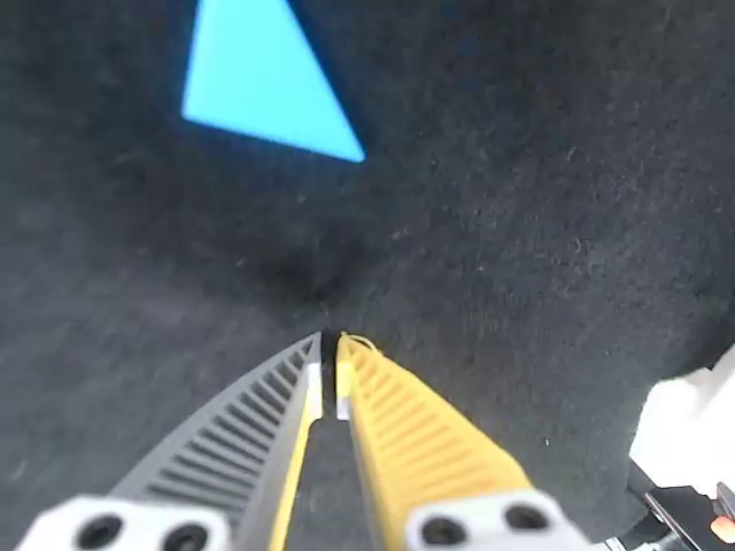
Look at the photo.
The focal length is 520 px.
The scene depth at pixel column 626, row 37 is 12.1 centimetres.
The scene depth at pixel column 195, row 404 is 13.8 centimetres.
The scene depth at pixel column 675, row 38 is 12.5 centimetres.
The scene depth at pixel column 606, row 480 is 22.4 centimetres.
The scene depth at pixel column 496, row 133 is 12.4 centimetres.
The scene depth at pixel column 200, row 424 is 9.3 centimetres.
Measured point to point, pixel column 291, row 450 and pixel column 195, row 404 are 5.0 centimetres apart.
